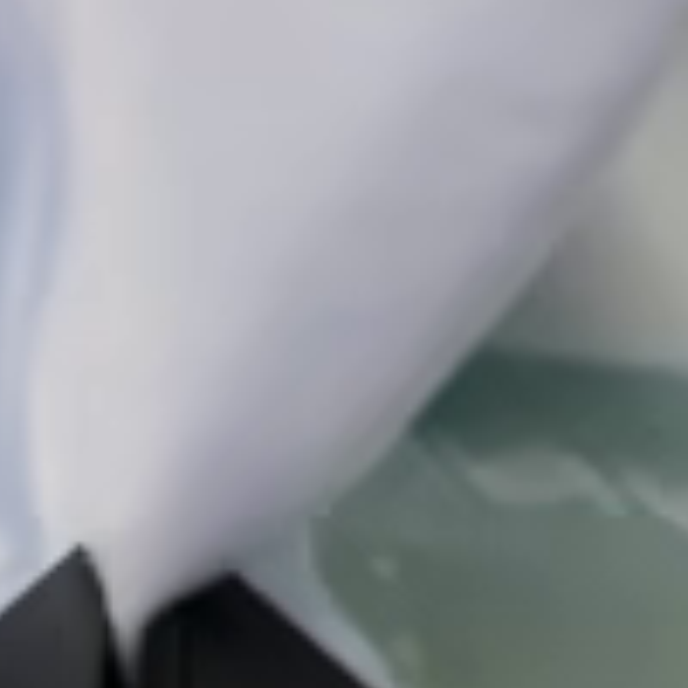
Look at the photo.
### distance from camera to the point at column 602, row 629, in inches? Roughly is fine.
10 inches

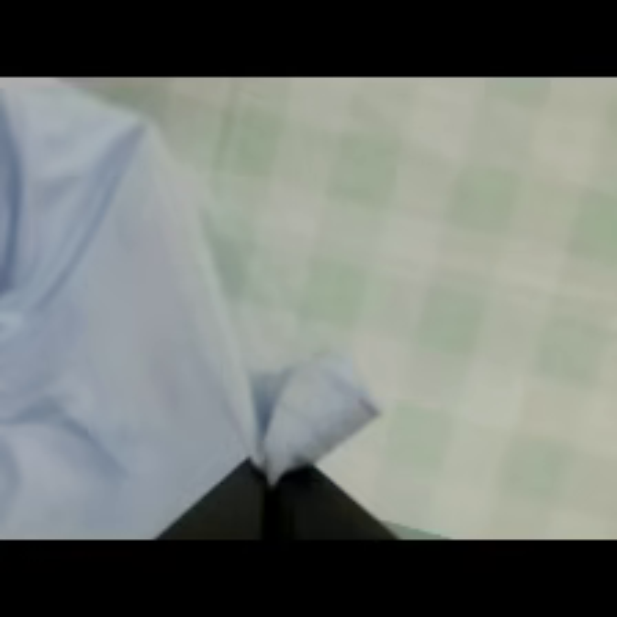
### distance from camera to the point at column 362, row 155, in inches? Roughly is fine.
16 inches

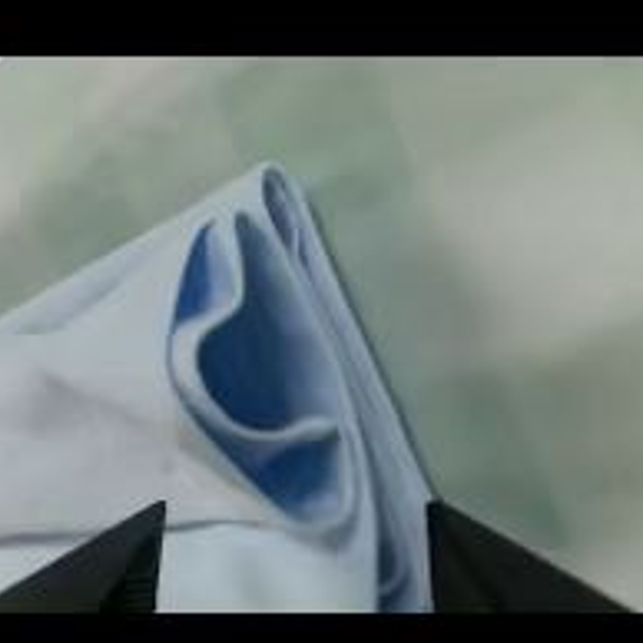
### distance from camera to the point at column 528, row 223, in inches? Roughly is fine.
6 inches

